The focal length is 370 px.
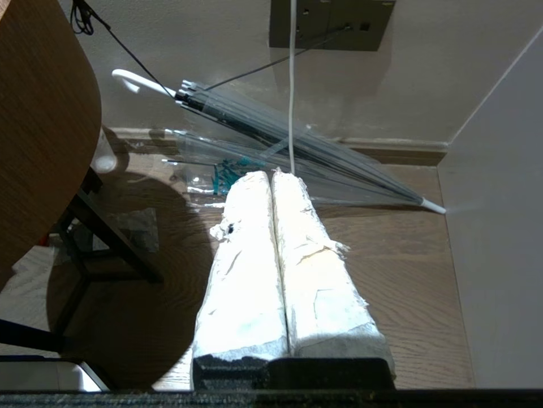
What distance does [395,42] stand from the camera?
23.14 inches

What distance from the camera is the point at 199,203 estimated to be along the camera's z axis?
0.806 m

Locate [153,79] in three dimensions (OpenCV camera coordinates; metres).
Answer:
(-0.212, -0.223, 0.637)

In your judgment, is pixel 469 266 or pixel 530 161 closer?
pixel 530 161

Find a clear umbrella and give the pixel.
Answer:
(281, 136)

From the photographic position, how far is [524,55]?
23.65 inches

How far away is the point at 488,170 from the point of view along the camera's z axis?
67.7cm

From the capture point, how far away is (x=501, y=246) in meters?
0.632

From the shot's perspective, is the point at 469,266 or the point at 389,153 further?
the point at 389,153

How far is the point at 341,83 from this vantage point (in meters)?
0.672

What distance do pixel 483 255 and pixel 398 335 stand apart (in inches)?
8.34

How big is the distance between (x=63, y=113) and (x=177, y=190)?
53.0 cm

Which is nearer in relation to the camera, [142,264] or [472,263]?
[142,264]

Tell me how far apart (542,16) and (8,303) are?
1036 millimetres

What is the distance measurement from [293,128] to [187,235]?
12.38 inches

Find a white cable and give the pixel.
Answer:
(292, 85)

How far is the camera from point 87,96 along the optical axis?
1.111 ft

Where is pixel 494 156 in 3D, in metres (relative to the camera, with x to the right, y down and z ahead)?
(0.382, -0.081, 0.660)

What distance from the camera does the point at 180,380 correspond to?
64.6 centimetres
